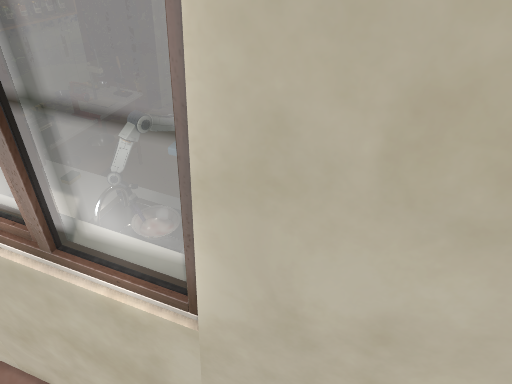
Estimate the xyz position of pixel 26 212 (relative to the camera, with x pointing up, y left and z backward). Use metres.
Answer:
(-0.065, 0.728, -1.122)

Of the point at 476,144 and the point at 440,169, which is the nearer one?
the point at 476,144

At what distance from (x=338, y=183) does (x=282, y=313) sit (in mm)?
437

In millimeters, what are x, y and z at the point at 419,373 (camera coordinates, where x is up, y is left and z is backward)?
(-443, -399, -864)

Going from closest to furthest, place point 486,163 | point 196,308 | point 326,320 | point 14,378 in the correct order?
point 486,163 < point 326,320 < point 196,308 < point 14,378

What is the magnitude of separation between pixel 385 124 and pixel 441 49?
12.5cm

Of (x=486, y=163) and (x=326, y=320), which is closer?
(x=486, y=163)

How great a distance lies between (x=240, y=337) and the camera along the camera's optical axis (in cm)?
105.0

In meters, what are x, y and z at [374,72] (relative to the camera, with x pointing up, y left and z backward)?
(0.174, -0.173, -0.515)

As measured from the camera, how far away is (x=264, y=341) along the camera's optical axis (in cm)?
101.8

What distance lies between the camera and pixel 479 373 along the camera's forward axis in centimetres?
79.3

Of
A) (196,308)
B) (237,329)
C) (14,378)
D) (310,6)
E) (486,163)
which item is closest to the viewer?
(310,6)

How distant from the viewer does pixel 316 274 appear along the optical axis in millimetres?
792

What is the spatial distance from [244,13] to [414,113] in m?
0.295

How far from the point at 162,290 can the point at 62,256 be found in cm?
38.6

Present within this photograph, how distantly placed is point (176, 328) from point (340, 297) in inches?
23.81

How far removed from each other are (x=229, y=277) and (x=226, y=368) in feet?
1.554

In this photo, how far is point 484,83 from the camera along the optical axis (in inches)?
18.76

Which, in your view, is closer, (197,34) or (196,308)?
(197,34)

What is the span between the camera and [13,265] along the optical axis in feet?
4.280

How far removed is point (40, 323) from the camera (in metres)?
1.545

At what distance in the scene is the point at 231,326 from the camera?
103.3cm

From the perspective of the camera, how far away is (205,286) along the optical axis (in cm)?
96.4
